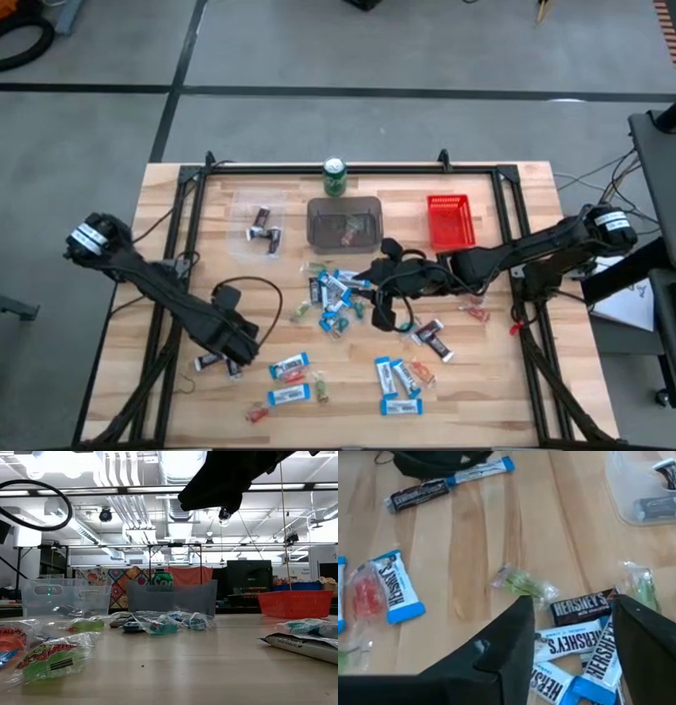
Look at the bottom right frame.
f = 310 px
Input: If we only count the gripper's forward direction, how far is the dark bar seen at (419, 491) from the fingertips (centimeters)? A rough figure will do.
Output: Along the gripper's pointing direction, the dark bar seen at (419, 491) lies ahead of the fingertips by 31 centimeters.
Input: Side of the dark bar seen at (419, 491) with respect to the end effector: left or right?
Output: The dark bar seen at (419, 491) lies to the gripper's left.
